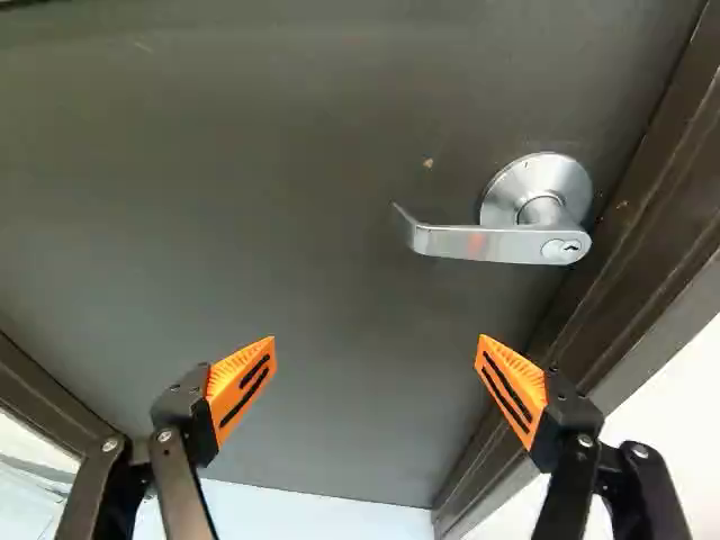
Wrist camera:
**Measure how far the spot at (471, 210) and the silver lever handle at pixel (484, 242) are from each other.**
0.064 meters

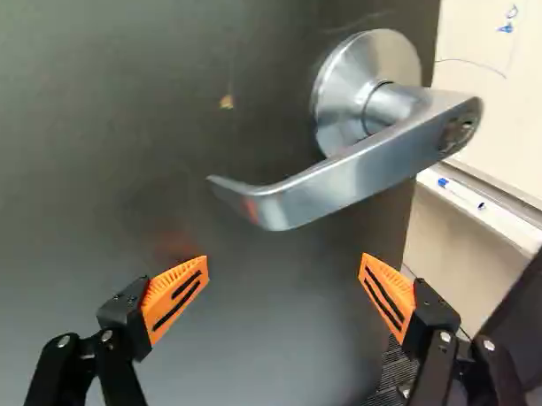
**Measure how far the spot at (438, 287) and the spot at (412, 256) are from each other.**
0.158 meters

